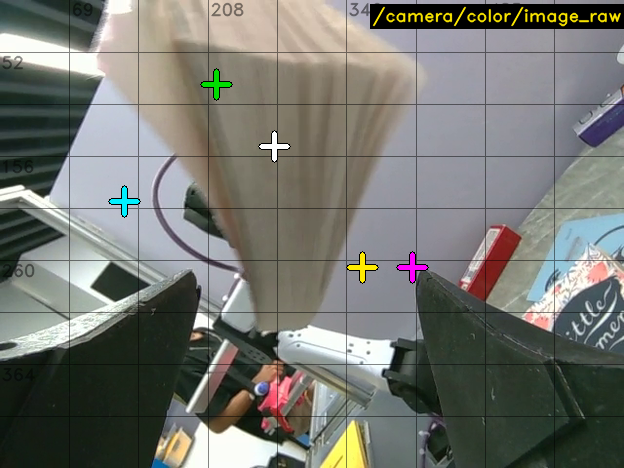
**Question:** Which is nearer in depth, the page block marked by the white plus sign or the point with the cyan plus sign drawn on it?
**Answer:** The page block marked by the white plus sign is nearer the lens.

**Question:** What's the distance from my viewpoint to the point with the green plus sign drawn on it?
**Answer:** I'd say 85 mm.

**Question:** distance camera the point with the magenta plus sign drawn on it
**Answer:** About 826 mm from the camera.

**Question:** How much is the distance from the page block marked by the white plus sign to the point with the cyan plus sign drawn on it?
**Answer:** roughly 824 mm

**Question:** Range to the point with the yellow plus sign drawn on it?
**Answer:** Roughly 833 mm.

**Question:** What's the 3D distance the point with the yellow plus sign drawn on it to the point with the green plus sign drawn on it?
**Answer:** It comes to 765 mm.

